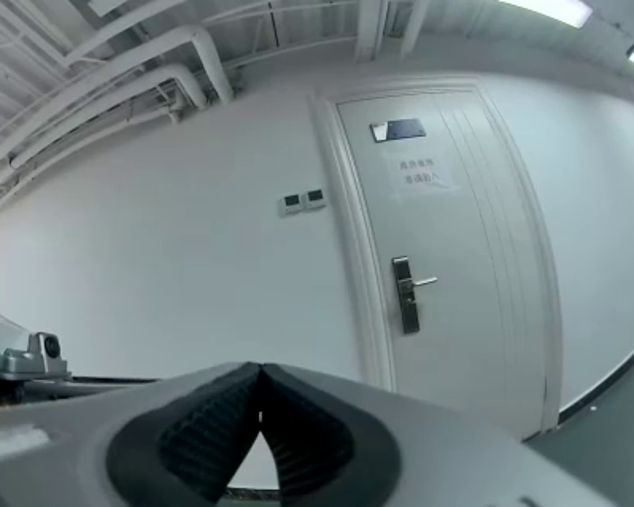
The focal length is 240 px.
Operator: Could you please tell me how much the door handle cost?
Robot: Can't tell from the photo.
Operator: Is the closed white door near (x=450, y=253) less than 56 centimetres away from where the picture was taken? Return a boolean.
Robot: False
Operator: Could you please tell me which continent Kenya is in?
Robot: Kenya is in Africa.
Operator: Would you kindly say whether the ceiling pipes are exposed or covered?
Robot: The ceiling pipes are exposed.
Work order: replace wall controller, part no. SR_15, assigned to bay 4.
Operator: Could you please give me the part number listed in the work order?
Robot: SR_15
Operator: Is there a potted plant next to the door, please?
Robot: No, there is no potted plant next to the door.
